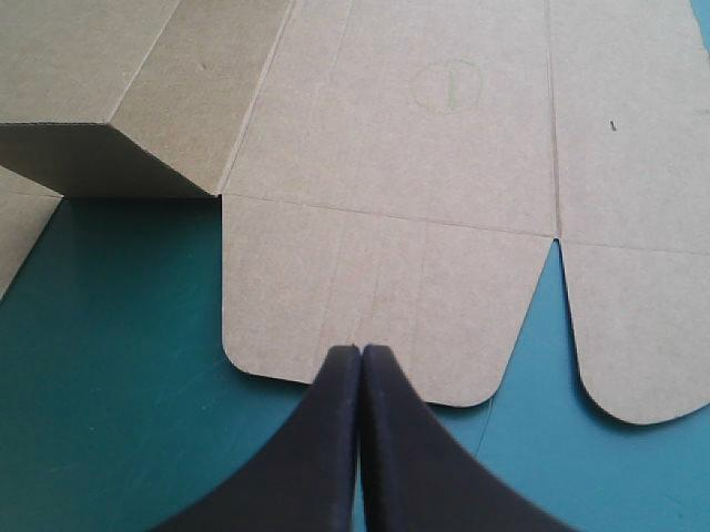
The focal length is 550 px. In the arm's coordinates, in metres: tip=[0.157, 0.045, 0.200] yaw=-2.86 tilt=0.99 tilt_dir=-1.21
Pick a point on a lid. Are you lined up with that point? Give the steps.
Lid: pixel (366, 311)
Spot straight below the gripper: (386, 498)
Gap right in the image ≈ -0.008 m
Gap up in the image ≈ 0.083 m
Image right, in the arm's axes = (cos(yaw), sin(yaw)) = (cos(-2.86), sin(-2.86)) = (-0.961, -0.278)
Image up, in the arm's axes = (-sin(yaw), cos(yaw)) = (0.278, -0.961)
Move = gap right * image right + gap up * image up = -0.008 * (-0.961, -0.278) + 0.083 * (0.278, -0.961) = (0.031, -0.078) m
Target = tip + move = (0.157, 0.045) + (0.031, -0.078) = (0.188, -0.033) m
Distance to move = sqrt(0.031^2 + (-0.078)^2) = 0.084 m
Lined up (within 0.02 m)? 0.084 >= 0.02, so no
